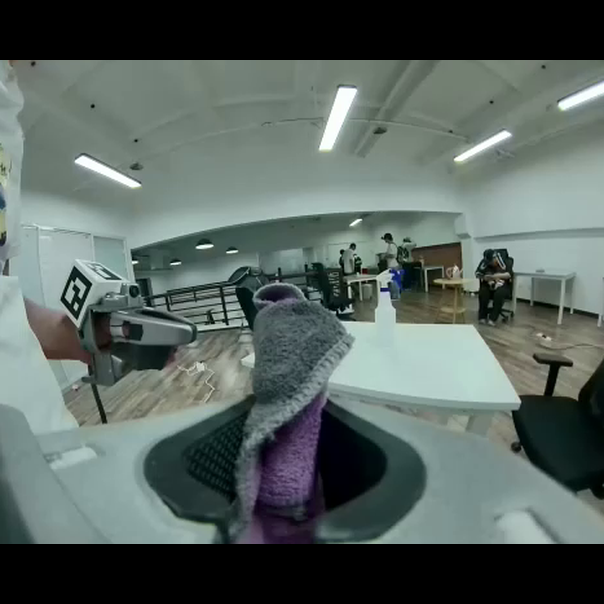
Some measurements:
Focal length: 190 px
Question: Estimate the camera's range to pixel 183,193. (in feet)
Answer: 10.7

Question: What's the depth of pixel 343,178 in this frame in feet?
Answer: 11.8

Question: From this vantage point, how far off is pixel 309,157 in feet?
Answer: 11.2

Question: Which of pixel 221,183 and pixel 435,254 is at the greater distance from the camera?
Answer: pixel 435,254

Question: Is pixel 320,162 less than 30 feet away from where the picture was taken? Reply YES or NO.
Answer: YES

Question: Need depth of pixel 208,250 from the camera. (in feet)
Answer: 16.4

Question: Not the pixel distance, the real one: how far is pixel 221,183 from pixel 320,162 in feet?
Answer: 6.6

